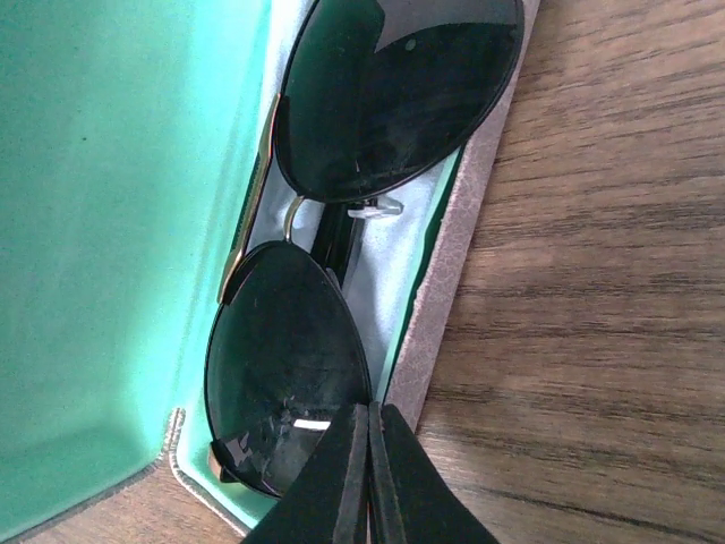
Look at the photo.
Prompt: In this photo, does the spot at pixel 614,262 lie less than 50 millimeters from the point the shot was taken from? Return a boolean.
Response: false

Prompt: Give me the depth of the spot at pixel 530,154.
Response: 10.1 centimeters

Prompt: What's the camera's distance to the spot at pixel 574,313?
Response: 9.5 centimeters

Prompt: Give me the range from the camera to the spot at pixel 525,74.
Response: 10.3 centimeters

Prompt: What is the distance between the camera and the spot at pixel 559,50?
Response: 10.0 centimeters

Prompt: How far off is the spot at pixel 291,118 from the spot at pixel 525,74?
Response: 5.6 centimeters

